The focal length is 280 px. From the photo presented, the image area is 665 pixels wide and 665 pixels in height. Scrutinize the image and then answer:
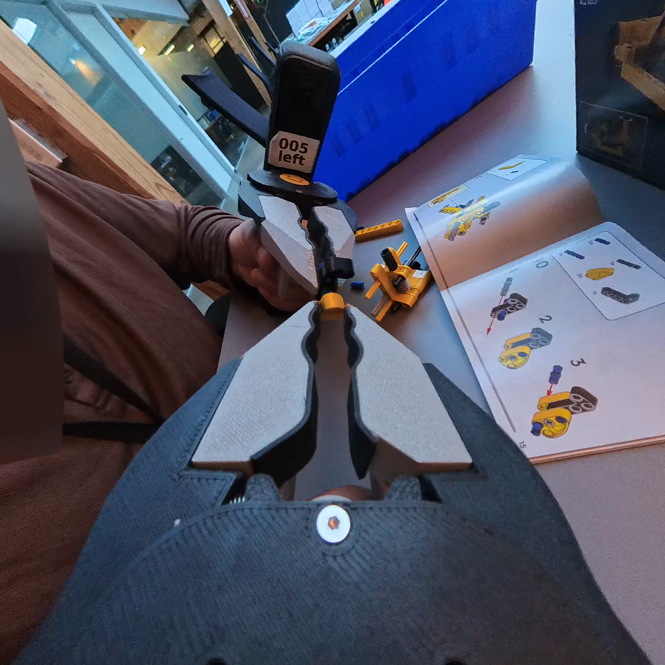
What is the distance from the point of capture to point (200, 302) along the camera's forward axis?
6.063 feet

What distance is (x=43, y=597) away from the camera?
178 mm

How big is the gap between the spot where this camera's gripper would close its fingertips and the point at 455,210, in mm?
136

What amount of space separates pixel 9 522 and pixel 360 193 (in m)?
0.432

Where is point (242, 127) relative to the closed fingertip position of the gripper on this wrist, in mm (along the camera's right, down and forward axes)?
(-328, -737, 870)

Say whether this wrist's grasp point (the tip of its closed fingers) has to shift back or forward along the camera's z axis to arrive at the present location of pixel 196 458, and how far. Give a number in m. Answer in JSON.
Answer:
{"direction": "back", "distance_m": 0.088}

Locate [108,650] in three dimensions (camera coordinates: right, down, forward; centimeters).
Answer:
(-3.0, 4.2, 3.7)

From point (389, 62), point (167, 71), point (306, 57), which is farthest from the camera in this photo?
point (167, 71)

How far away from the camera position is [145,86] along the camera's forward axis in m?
3.627

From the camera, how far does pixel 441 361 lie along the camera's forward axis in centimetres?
18.0

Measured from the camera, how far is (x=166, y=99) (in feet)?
13.014

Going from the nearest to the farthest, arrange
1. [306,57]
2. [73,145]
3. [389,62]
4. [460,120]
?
[306,57] → [389,62] → [460,120] → [73,145]

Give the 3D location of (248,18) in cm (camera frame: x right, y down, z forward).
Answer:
(-132.0, -493.5, 438.6)

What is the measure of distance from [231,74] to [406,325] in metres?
6.096

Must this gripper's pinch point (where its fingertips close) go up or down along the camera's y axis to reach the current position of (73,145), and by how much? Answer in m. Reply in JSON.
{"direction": "up", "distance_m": 0.498}

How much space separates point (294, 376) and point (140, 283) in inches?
11.96

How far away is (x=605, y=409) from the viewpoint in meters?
0.124

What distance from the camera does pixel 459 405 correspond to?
7.9cm

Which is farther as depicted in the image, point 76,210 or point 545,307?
point 76,210

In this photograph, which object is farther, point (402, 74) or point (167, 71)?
point (167, 71)

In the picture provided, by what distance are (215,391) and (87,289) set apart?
26.5 centimetres

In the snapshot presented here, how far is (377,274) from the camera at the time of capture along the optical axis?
0.671 ft

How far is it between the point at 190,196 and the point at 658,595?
5.246 m

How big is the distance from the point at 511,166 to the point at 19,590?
17.59 inches

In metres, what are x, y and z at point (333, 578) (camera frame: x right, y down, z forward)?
(0.000, 0.038, 0.043)

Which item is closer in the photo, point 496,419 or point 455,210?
point 496,419

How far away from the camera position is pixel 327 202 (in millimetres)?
229
